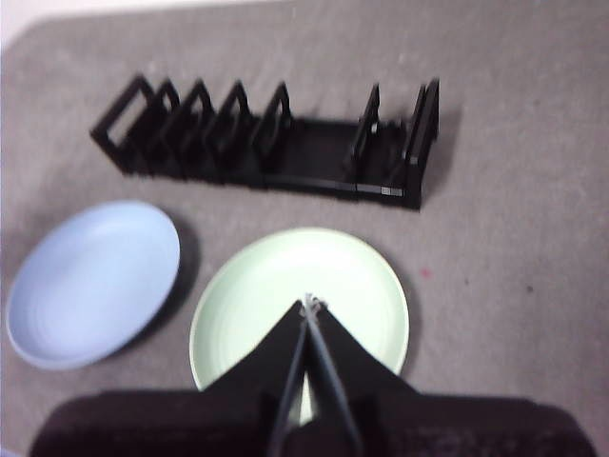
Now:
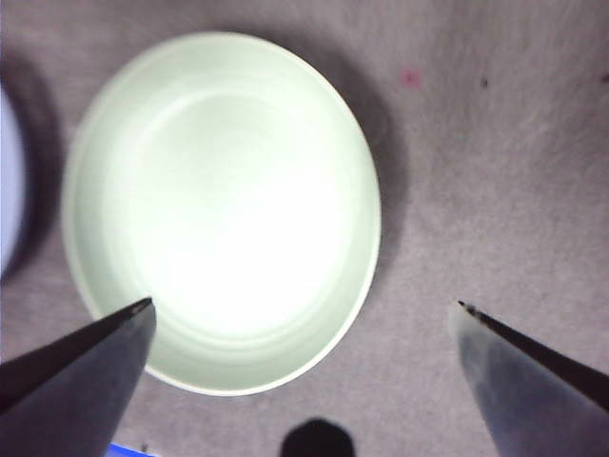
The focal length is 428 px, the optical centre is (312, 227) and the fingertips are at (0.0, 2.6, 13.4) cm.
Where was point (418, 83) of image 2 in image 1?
[430, 276]
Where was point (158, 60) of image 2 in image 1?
[282, 238]
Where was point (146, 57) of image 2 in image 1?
[273, 237]
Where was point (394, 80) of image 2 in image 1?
[417, 273]
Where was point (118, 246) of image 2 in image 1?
[217, 338]
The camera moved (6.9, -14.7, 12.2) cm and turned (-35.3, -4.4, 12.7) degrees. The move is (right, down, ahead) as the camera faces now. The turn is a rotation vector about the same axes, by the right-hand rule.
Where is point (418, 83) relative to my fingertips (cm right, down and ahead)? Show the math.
In image 1: (430, 276)
Lens distortion: small
With the camera's turn undone = (430, 276) rotated by (35.3, 4.4, -12.7) degrees = (465, -48)
Shift in y = -48 - 83 = -131 px
Pixels from centre = -48 - 227 = -275 px
Depth = (focal length * move down - pixels from centre * move ahead) / shift = (428 * (-14.7) - (-275) * 12.2) / (-131) = (-6291.6 - (-3355)) / (-131) = -2936.6 / (-131) = 22.4 cm
Right of the camera = (x - centre x) * depth / focal length = (418 - 312) * 22.4 / 428 = 5.5 cm
Down from the camera = (y - centre y) * depth / focal length = (83 - 227) * 22.4 / 428 = -7.5 cm
From the fingertips = (right, down, depth) - fingertips = (5.5, -7.5, 22.4) - (0.0, 2.6, 13.4) = (5.5, -10.1, 9.0) cm
Between the fingers? no
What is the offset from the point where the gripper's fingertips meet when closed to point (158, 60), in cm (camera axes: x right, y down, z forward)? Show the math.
In image 1: (282, 238)
Lens distortion: small
With the camera's turn undone = (282, 238) rotated by (35.3, 4.4, -12.7) degrees = (283, -53)
Shift in x = 283 - 158 = 125 px
Pixels from centre = 283 - 312 = -29 px
Depth = (focal length * move right - pixels from centre * move ahead) / shift = (428 * 6.9 - (-29) * 12.2) / 125 = (2953.2 - (-353.8)) / 125 = 3307 / 125 = 26.5 cm
Right of the camera = (x - centre x) * depth / focal length = (158 - 312) * 26.5 / 428 = -9.5 cm
Down from the camera = (y - centre y) * depth / focal length = (60 - 227) * 26.5 / 428 = -10.3 cm
From the fingertips = (right, down, depth) - fingertips = (-9.5, -10.3, 26.5) - (0.0, 2.6, 13.4) = (-9.5, -12.9, 13.1) cm
Between the fingers? no
